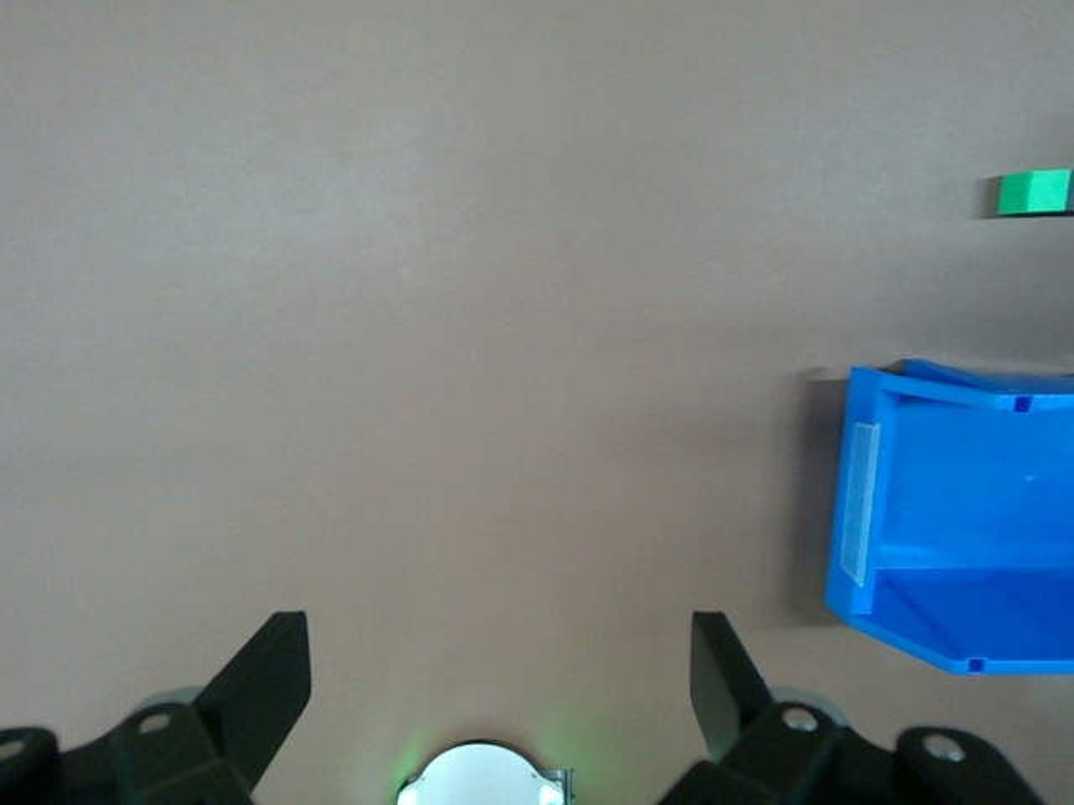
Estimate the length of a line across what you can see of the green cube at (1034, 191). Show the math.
Physical size ≈ 3.5 cm
Edge pixels: (1034, 172), (1036, 214)
Size in the image = √((1036 − 1034)² + (214 − 172)²) = 42 px
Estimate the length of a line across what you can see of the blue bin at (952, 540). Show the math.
Physical size ≈ 26.1 cm
Edge pixels: (949, 368), (949, 671)
Size in the image = 671 − 368 = 303 px
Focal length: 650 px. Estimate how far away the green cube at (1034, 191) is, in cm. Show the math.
Depth = focal length × physical size / size in the image = 650 × 3.5 / 42 = 54.2 cm
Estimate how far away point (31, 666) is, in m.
0.718
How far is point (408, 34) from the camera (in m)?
0.562
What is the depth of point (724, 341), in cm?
62.1
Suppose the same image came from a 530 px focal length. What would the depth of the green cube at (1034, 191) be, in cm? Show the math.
Depth = focal length × physical size / size in the image = 530 × 3.5 / 42 = 44.2 cm
